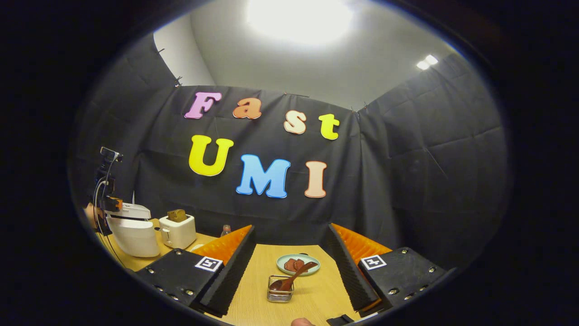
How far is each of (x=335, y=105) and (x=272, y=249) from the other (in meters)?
1.48

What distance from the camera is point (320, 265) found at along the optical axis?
516 millimetres

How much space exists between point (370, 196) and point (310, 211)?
43.5 centimetres

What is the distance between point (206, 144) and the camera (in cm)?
92.3

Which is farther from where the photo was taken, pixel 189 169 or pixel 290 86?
pixel 290 86

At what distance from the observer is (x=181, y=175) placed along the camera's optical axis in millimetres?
825

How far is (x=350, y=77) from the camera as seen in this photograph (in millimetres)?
1838

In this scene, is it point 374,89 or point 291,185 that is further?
point 374,89

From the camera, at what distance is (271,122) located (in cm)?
109.0

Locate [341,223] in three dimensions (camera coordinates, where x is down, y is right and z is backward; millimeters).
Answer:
(475, 359, -928)

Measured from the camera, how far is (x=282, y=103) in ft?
3.84

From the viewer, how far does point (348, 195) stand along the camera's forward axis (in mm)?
1011

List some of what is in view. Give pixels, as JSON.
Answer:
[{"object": "wooden spoon", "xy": [294, 275]}, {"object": "wire chopstick holder", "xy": [279, 294]}]

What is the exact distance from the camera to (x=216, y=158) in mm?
923

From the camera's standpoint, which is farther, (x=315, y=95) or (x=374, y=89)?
(x=315, y=95)

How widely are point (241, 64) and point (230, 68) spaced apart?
0.26m

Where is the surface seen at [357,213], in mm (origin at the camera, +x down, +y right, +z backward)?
(391, 472, -910)

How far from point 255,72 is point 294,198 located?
253.0cm
